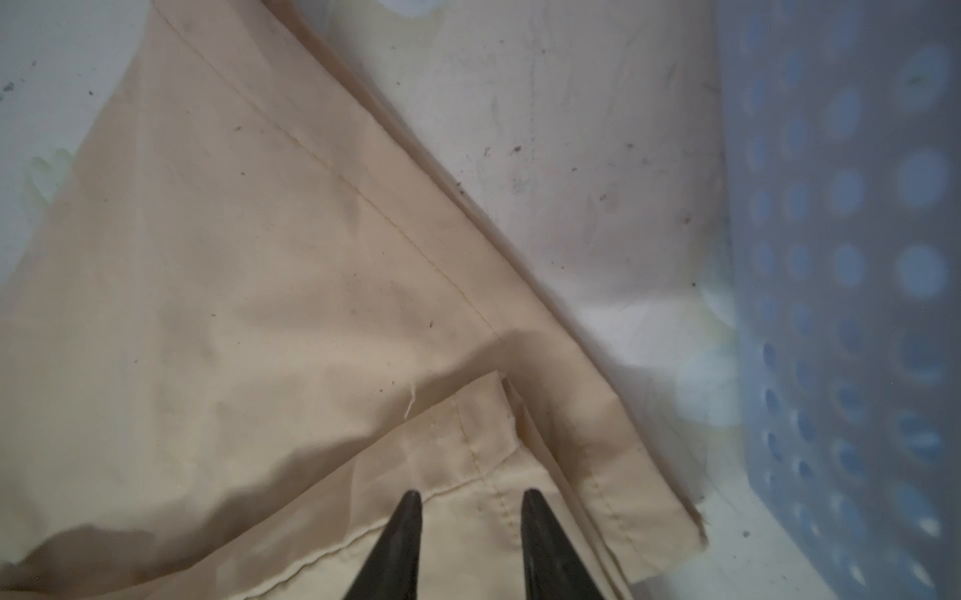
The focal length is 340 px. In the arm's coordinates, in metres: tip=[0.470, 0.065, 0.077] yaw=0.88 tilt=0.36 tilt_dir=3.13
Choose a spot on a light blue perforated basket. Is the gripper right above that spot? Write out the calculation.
Light blue perforated basket: at (842, 76)
Where the gripper would land: (487, 443)
Offset right in the image ≈ 0.075 m
Offset up in the image ≈ 0.099 m
Image right, in the arm's axes = (cos(yaw), sin(yaw)) = (cos(0.88), sin(0.88)) = (0.637, 0.771)
Image up, in the arm's axes = (-sin(yaw), cos(yaw)) = (-0.771, 0.637)
Move = offset right × image right + offset up × image up = 0.075 × (0.637, 0.771) + 0.099 × (-0.771, 0.637) = (-0.029, 0.121) m
Target = tip + move = (0.470, 0.065) + (-0.029, 0.121) = (0.441, 0.186) m
Length of the move = √((-0.029)² + 0.121²) = 0.124 m
Lined up (within 0.02 m)? 0.124 ≥ 0.02, so no
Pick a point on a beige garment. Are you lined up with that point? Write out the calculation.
Beige garment: at (258, 294)
Where the gripper would land: (487, 443)
Offset right in the image ≈ -0.109 m
Offset up in the image ≈ 0.047 m
Image right, in the arm's axes = (cos(yaw), sin(yaw)) = (cos(0.88), sin(0.88)) = (0.637, 0.771)
Image up, in the arm's axes = (-sin(yaw), cos(yaw)) = (-0.771, 0.637)
Move = offset right × image right + offset up × image up = -0.109 × (0.637, 0.771) + 0.047 × (-0.771, 0.637) = (-0.106, -0.054) m
Target = tip + move = (0.470, 0.065) + (-0.106, -0.054) = (0.364, 0.011) m
Length of the move = √((-0.106)² + (-0.054)²) = 0.119 m
Lined up (within 0.02 m)? 0.119 ≥ 0.02, so no
